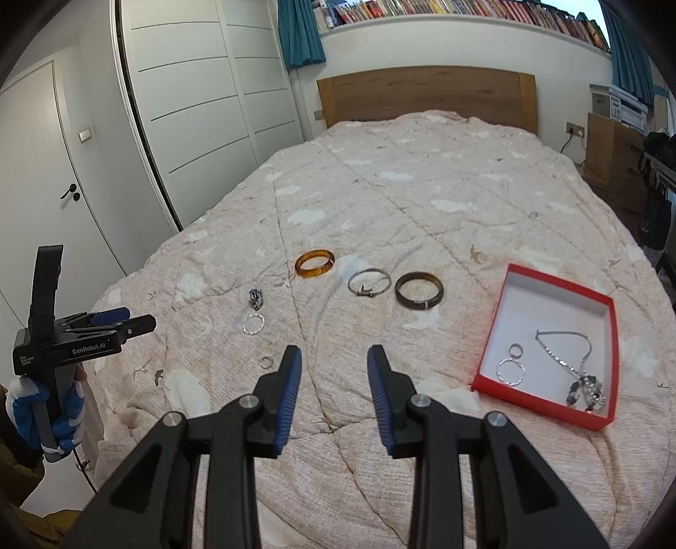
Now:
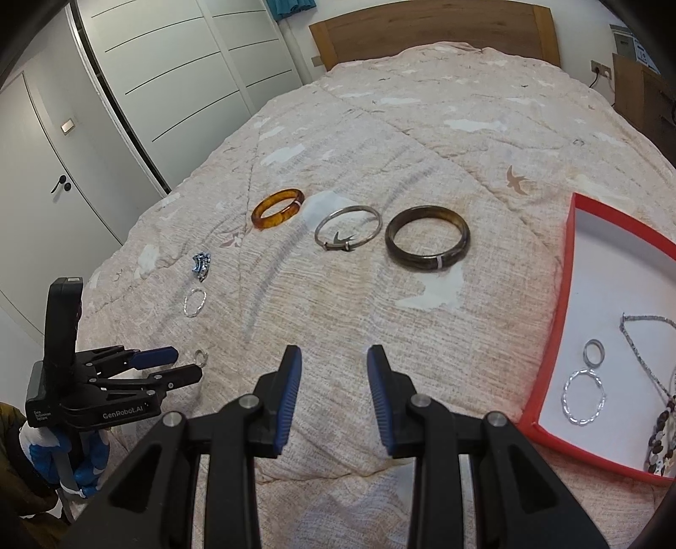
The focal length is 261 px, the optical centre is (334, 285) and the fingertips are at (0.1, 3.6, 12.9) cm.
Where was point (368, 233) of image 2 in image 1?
[383, 286]
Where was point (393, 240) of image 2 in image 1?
[399, 291]
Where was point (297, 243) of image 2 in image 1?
[337, 290]
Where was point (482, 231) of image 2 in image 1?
[451, 287]
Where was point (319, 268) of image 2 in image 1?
[355, 306]
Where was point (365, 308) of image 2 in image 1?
[387, 328]
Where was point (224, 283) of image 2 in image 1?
[283, 312]
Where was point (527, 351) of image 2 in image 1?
[474, 349]
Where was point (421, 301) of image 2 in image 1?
[417, 324]
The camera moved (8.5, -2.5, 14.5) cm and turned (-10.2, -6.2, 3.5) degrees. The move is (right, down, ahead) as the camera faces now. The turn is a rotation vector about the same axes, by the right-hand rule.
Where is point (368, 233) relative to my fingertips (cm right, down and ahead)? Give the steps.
Match in image 1: (383, 286)
Lens distortion: small
Corrected for the turn = (383, 286) rotated by (10.2, 6.2, -3.5) degrees = (413, 234)
Parallax in x = 413 − 368 = 45 px
Pixels from centre = 413 − 334 = 79 px
Depth = (focal length × move right − pixels from centre × move ahead) ÷ parallax = (261 × 8.5 − 79 × 14.5) ÷ 45 = (2218.5 − 1145.5) ÷ 45 = 1073 ÷ 45 = 23.8 cm
Right of the camera = (x − centre x) × depth ÷ focal length = (368 − 334) × 23.8 ÷ 261 = 3.1 cm
Down from the camera = (y − centre y) × depth ÷ focal length = (233 − 285) × 23.8 ÷ 261 = -4.7 cm
Offset = (right, down, depth) − fingertips = (3.1, -4.7, 23.8) − (0.1, 3.6, 12.9) = (3.0, -8.3, 10.9) cm
Is that point where the fingertips would close? no
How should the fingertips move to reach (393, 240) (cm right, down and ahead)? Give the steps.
Match in image 1: (399, 291)
Lens distortion: small
Corrected for the turn = (399, 291) rotated by (10.2, 6.2, -3.5) degrees = (430, 238)
Parallax in x = 430 − 393 = 37 px
Pixels from centre = 430 − 334 = 96 px
Depth = (focal length × move right − pixels from centre × move ahead) ÷ parallax = (261 × 8.5 − 96 × 14.5) ÷ 37 = (2218.5 − 1392) ÷ 37 = 826.5 ÷ 37 = 22.3 cm
Right of the camera = (x − centre x) × depth ÷ focal length = (393 − 334) × 22.3 ÷ 261 = 5.0 cm
Down from the camera = (y − centre y) × depth ÷ focal length = (240 − 285) × 22.3 ÷ 261 = -3.8 cm
Offset = (right, down, depth) − fingertips = (5.0, -3.8, 22.3) − (0.1, 3.6, 12.9) = (4.9, -7.4, 9.4) cm
Is that point where the fingertips would close? no
